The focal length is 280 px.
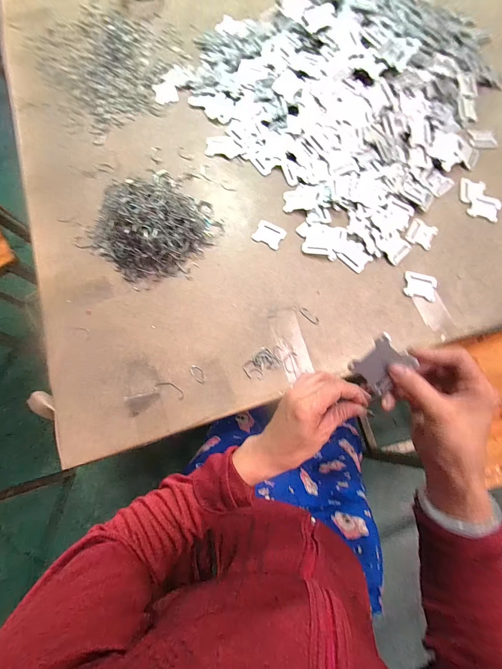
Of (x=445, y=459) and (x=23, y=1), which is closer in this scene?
(x=445, y=459)

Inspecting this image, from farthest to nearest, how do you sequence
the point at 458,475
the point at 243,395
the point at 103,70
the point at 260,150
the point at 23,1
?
1. the point at 23,1
2. the point at 103,70
3. the point at 260,150
4. the point at 243,395
5. the point at 458,475

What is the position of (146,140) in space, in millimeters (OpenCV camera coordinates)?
(-218, -405, 594)

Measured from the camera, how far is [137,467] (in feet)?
3.885

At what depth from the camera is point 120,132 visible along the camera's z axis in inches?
23.75

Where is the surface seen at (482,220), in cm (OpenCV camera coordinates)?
(42.9, -21.2, 52.6)

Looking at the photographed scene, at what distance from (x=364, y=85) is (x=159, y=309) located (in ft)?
1.883

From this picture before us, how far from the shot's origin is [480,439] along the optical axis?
244 millimetres

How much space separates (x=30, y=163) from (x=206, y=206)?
37.8 cm

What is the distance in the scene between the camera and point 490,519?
251mm

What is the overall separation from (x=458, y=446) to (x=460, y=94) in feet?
2.411

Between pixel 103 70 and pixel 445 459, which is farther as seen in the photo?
pixel 103 70

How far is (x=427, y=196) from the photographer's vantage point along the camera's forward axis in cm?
53.6

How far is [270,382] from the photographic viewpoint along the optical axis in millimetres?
456

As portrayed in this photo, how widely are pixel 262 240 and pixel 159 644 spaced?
0.513m

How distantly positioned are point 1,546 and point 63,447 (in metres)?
1.056

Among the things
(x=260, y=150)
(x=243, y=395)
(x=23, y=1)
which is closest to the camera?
(x=243, y=395)

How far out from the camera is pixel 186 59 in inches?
25.72

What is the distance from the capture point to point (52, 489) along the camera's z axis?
3.656 ft

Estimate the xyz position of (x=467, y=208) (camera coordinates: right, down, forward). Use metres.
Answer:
(0.406, -0.236, 0.532)

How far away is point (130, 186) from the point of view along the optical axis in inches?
18.89

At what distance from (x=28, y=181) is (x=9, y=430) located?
113.1cm
